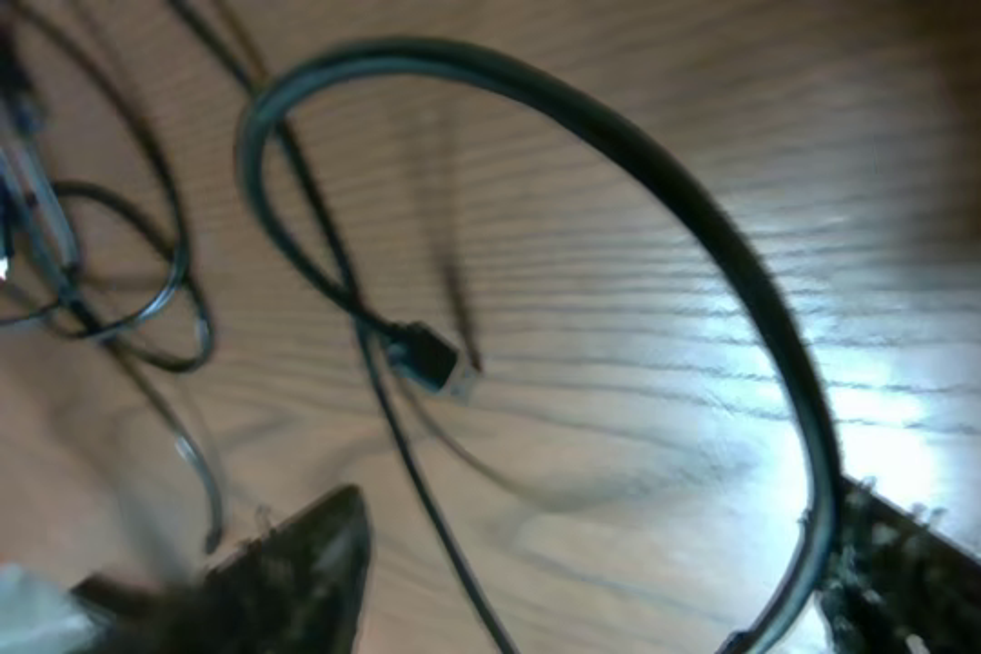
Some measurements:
Distance between end-effector fingertips and the small plug at (426, 360)?
A: 20.1 cm
B: 9.7 cm

B

